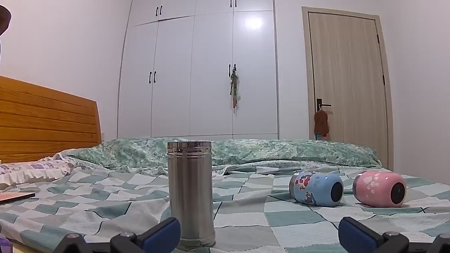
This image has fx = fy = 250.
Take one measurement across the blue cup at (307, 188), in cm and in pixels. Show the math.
Real size ≈ 12.9 cm
Opposite edges: (288, 187), (343, 191)
Size in pixels = √((343 − 288)² + (191 − 187)²) = 55 px
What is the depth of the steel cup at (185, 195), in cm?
32.6
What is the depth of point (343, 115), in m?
2.278
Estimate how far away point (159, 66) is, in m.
2.271
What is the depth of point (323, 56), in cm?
225.6
